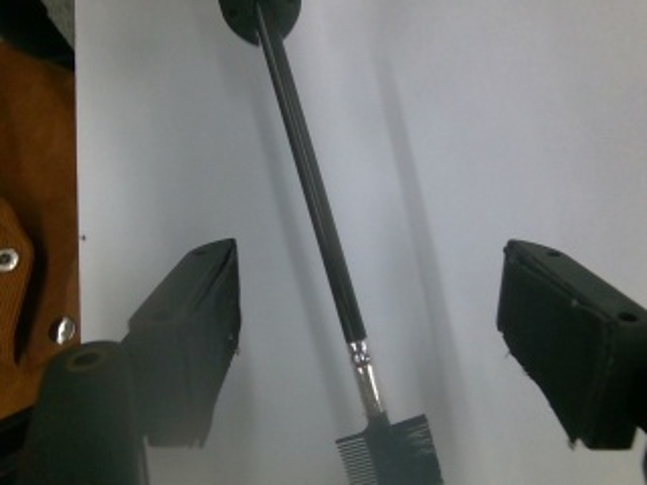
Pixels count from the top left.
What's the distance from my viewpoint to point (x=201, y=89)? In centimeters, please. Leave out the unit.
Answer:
18.4
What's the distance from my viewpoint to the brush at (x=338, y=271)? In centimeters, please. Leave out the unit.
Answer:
11.8
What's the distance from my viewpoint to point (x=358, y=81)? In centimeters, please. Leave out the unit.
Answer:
17.7
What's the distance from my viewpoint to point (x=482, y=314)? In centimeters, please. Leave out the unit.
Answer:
16.0
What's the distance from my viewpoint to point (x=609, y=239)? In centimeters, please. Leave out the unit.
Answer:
15.9
